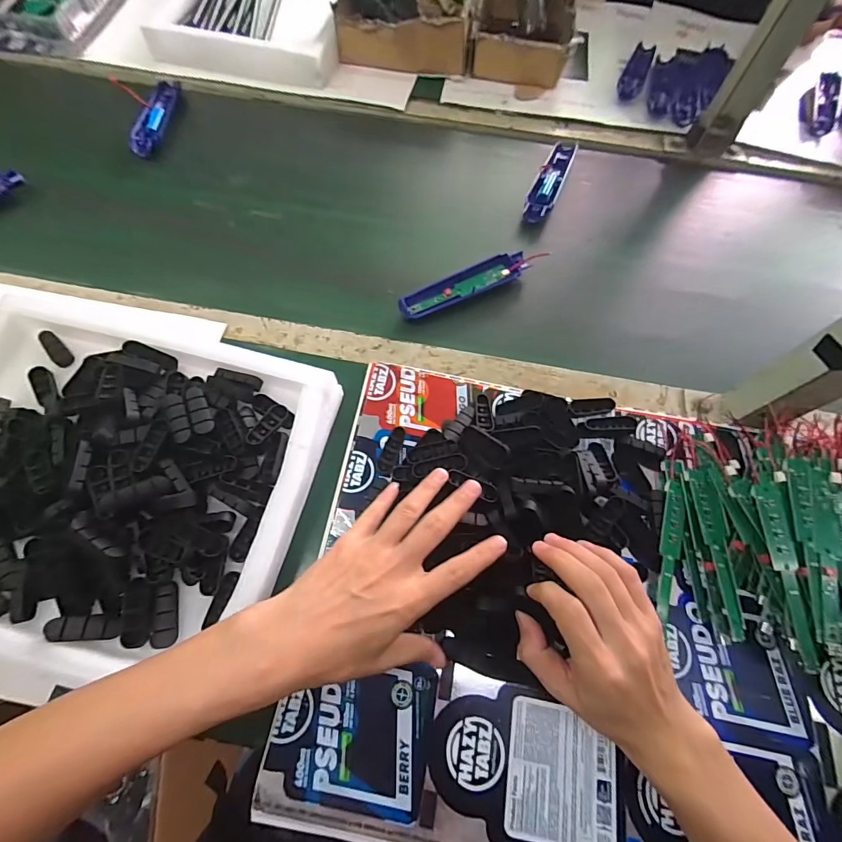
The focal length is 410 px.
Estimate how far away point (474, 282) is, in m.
0.48
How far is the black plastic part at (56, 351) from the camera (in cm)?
41.4
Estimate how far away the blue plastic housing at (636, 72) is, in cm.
67.3
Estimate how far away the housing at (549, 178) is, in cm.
58.2
